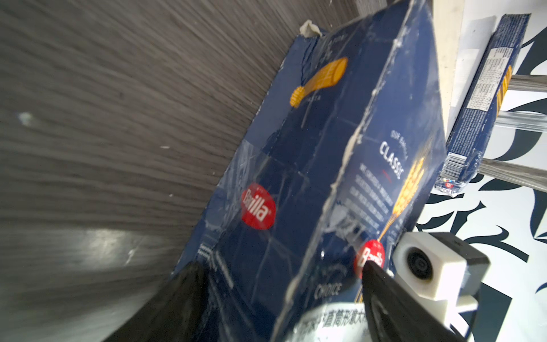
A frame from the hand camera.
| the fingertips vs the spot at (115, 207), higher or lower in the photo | lower |
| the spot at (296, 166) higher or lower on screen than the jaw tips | higher |
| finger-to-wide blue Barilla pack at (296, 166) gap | 5.3 centimetres |
